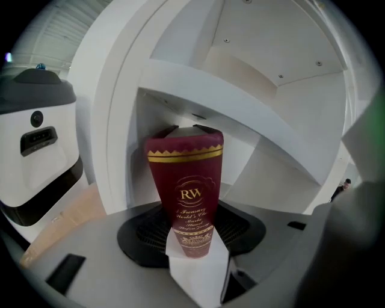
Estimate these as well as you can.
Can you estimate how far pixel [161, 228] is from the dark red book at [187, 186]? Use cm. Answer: Approx. 5 cm.
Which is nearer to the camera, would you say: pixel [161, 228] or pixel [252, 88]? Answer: Pixel [161, 228].
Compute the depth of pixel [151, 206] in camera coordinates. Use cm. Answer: Approx. 7 cm.
